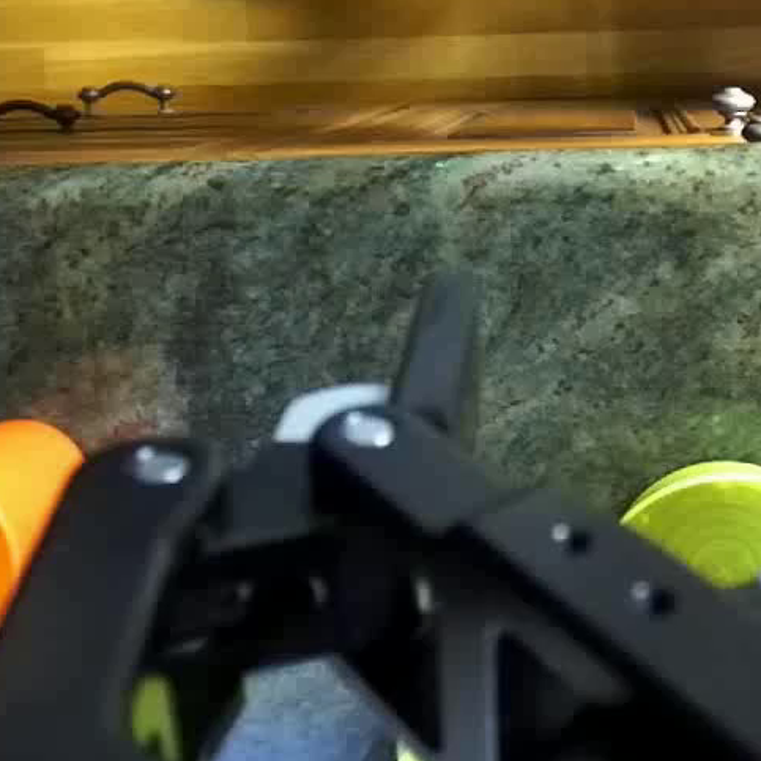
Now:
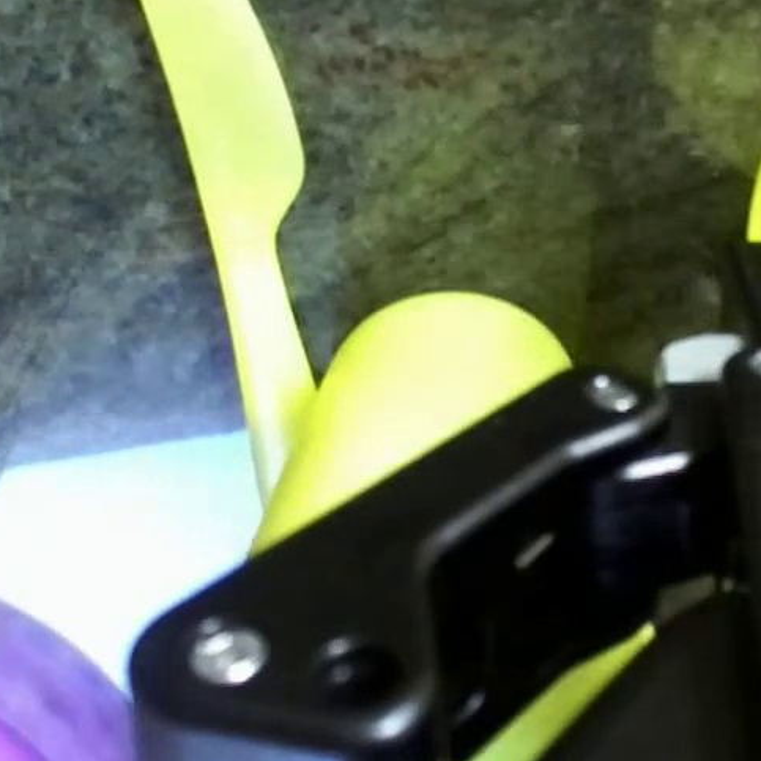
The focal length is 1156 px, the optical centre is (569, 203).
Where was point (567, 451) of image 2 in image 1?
on the gripper
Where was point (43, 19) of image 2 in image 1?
hidden
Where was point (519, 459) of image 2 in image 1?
on the gripper
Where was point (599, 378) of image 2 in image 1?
on the gripper
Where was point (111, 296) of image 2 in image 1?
hidden
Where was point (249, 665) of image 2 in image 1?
on the gripper
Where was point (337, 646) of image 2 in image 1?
on the gripper
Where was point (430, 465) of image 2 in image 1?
on the gripper
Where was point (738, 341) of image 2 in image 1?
on the gripper
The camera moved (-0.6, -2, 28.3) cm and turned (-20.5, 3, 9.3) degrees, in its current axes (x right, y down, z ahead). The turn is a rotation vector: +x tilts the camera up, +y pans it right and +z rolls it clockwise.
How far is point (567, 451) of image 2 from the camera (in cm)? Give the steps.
Match in image 1: it moves with the camera, so can't triangulate
Depth ≈ 11.1 cm
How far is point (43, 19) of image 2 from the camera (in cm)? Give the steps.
Match in image 1: hidden, so can't triangulate
Depth ≈ 22.3 cm
